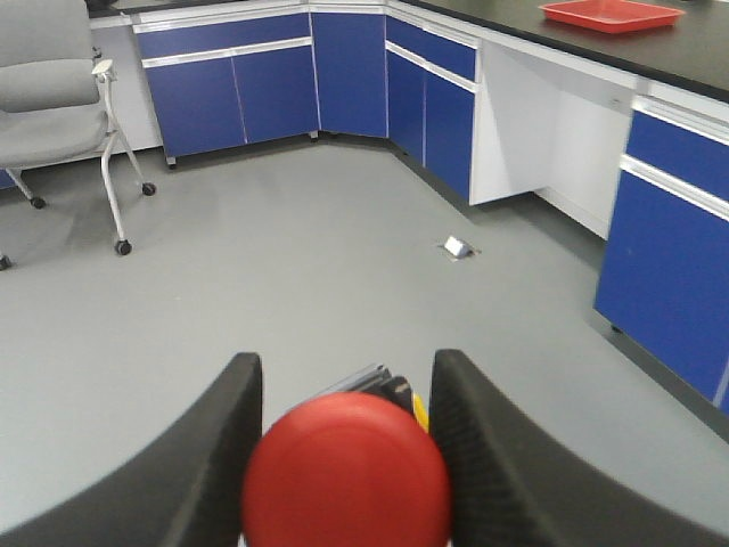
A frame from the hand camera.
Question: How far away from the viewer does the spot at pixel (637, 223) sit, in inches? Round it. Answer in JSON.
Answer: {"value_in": 53}

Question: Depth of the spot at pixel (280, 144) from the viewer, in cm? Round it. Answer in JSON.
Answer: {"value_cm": 299}

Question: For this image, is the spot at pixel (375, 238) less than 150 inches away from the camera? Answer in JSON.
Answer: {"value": true}

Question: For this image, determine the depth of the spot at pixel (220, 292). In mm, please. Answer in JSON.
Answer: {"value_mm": 1879}

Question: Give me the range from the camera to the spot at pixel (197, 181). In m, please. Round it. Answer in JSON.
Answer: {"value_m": 2.65}

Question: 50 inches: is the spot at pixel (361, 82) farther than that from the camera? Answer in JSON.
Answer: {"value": true}

